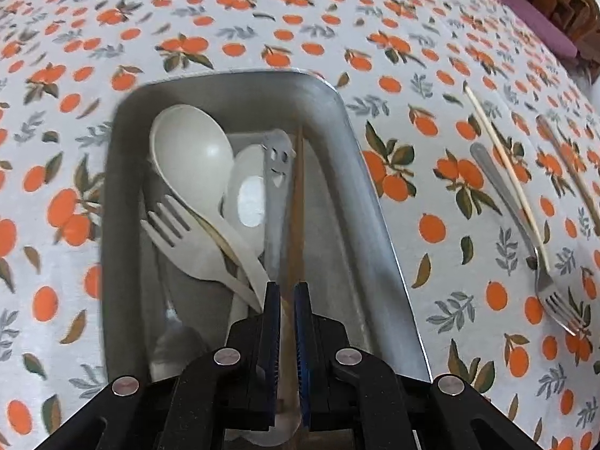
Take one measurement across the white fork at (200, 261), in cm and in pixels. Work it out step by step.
Actual size ≈ 2.1 cm
Opposite edges: (187, 274), (217, 246)
Apparent size = √((217 − 187)² + (274 − 246)²) = 41 px
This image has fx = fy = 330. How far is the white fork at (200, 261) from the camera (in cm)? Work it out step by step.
Distance from the camera = focal length × actual size ÷ apparent size = 330 × 2.1 ÷ 41 = 16.9 cm
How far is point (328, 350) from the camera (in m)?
0.085
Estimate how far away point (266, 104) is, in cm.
19.4
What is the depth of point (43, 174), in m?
0.186
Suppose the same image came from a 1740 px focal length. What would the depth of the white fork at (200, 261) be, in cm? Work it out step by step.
Distance from the camera = focal length × actual size ÷ apparent size = 1740 × 2.1 ÷ 41 = 89.1 cm
